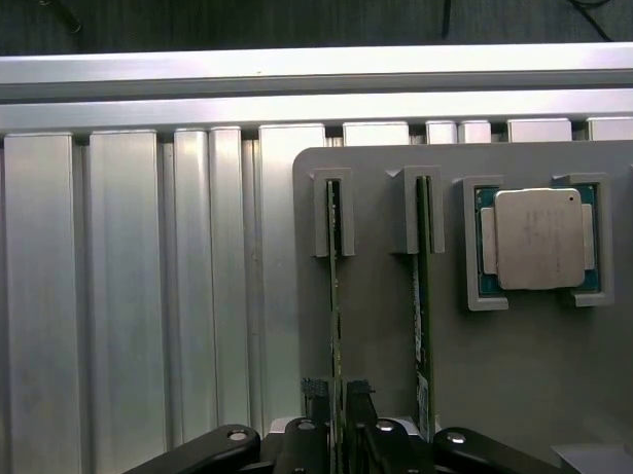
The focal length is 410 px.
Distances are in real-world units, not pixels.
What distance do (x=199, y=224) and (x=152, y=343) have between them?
59 millimetres

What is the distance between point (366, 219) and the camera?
7.24 inches

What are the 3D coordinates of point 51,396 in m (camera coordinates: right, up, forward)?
(-0.122, -0.074, 0.184)

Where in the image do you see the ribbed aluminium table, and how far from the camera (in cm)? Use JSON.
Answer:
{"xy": [121, 298], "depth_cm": 18.7}

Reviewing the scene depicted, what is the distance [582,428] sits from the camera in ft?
0.602

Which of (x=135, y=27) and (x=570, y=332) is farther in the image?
(x=135, y=27)

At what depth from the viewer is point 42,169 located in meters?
0.188

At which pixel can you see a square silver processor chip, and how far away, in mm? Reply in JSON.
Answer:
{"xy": [540, 239], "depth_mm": 171}

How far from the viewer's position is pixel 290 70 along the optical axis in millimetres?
193

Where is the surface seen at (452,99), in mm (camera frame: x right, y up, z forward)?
(66, 67, 195)

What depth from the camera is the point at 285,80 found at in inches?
7.67

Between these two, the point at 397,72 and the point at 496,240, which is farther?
the point at 397,72

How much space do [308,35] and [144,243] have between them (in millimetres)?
1020

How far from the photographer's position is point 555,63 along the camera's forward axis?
197 millimetres

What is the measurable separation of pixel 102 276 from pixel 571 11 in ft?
4.461

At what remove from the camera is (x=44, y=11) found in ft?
3.400

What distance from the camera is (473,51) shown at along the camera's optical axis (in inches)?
7.74

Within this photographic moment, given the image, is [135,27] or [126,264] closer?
[126,264]

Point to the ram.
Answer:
[337,298]

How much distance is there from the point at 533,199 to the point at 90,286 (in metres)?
0.203

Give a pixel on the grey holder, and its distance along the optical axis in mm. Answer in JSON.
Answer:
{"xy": [523, 371], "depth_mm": 183}
